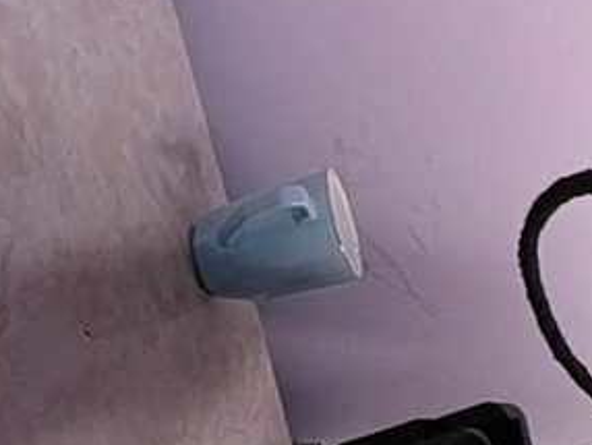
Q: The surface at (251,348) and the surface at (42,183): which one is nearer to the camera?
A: surface at (42,183)
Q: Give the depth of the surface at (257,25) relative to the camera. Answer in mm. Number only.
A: 726
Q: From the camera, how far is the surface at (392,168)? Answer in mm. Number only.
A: 710
